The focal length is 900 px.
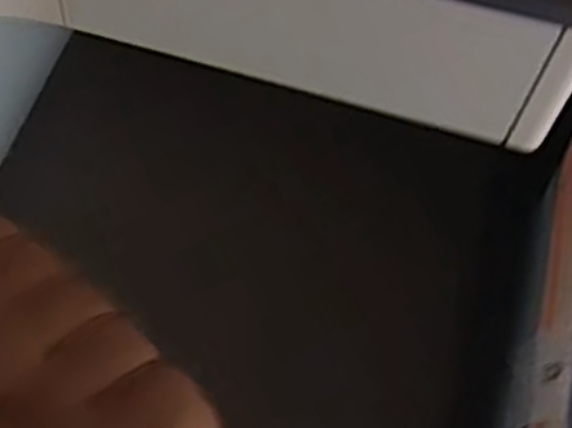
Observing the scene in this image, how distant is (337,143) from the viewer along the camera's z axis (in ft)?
4.32

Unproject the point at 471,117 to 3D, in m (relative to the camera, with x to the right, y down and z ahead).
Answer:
(0.161, -0.085, 0.815)

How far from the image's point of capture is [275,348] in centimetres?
149.4

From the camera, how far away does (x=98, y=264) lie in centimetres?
150.2

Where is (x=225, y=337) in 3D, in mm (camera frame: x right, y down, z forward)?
(-103, 204, 1521)

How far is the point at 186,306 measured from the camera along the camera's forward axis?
151.6cm

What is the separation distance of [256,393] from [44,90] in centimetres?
61.4

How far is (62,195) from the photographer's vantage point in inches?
57.91

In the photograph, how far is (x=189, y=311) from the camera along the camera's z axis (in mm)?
1516

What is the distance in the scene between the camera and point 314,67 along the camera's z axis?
2.769 feet

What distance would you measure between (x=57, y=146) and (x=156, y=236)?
0.732ft

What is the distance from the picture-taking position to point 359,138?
129.1 centimetres

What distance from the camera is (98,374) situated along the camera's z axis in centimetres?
82.7

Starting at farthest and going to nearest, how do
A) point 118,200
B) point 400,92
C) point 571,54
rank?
point 118,200 → point 400,92 → point 571,54

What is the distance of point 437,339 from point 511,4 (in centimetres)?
72.5

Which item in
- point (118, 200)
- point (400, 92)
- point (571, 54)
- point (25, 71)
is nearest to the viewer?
point (571, 54)

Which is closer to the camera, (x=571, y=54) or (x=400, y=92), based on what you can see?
(x=571, y=54)

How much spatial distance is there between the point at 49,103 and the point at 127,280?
0.32m

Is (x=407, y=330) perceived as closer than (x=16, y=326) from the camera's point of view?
No

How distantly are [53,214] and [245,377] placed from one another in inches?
16.55

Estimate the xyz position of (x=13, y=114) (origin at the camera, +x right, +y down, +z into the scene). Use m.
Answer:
(-0.424, -0.154, 1.362)

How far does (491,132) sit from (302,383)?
775mm

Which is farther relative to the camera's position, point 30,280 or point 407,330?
point 407,330
